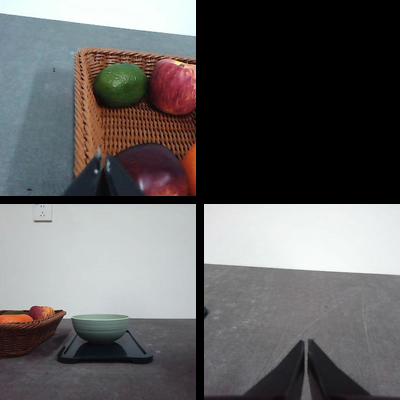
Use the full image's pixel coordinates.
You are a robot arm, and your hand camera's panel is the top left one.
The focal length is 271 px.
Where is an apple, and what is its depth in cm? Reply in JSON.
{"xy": [177, 85], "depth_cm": 33.7}
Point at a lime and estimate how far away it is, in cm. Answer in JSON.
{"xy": [120, 84], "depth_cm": 33.8}
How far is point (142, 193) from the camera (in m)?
0.091
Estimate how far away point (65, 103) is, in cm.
38.4
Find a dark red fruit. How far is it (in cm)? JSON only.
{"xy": [154, 175], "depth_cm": 19.7}
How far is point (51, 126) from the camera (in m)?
0.335
